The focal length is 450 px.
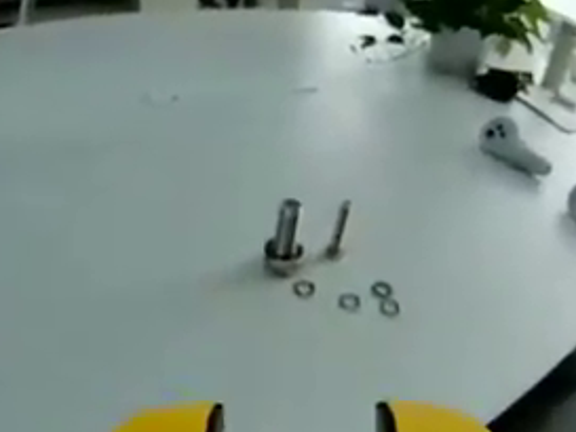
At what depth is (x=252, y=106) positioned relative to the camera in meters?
0.662

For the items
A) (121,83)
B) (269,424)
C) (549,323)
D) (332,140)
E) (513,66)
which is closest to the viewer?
(269,424)

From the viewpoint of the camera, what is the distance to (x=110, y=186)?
17.92 inches

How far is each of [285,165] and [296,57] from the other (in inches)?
17.15

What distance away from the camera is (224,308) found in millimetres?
353

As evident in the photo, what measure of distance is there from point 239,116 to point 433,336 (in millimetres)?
411

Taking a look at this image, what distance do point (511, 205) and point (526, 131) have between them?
331 millimetres

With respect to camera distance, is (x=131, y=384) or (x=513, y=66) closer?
(x=131, y=384)

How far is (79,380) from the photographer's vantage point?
0.276m

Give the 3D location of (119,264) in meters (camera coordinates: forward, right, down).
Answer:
(0.372, -0.148, 0.043)

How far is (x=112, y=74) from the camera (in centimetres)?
70.1

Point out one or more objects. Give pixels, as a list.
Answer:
- upright threaded stud [336,228]

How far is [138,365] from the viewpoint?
297 millimetres

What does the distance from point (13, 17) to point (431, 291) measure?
4.597m

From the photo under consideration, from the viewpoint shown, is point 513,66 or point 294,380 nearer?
point 294,380

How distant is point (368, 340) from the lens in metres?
0.346

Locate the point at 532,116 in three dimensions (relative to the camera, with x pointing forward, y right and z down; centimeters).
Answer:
(86.7, 54.1, -21.7)

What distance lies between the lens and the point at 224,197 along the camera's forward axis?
470mm
